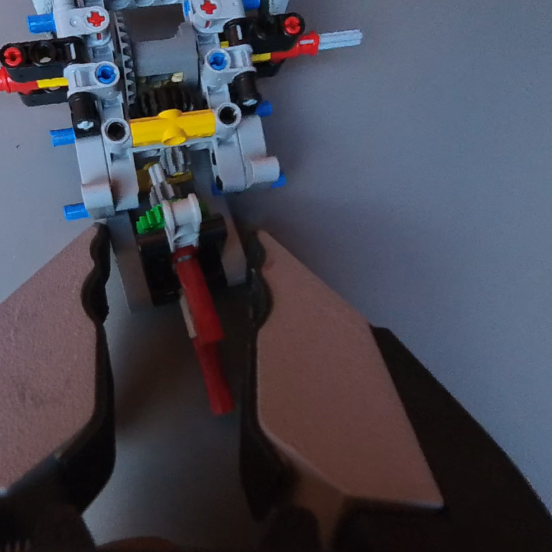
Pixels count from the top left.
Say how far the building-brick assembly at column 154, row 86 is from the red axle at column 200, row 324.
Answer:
75 millimeters
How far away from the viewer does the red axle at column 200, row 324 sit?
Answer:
124 millimeters
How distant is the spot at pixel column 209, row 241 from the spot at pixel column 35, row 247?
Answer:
62 millimeters
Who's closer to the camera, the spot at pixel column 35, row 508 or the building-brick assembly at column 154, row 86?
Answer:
the spot at pixel column 35, row 508
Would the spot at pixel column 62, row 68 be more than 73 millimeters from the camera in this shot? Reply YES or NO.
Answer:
YES
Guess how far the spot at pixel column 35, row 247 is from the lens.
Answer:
138 millimeters
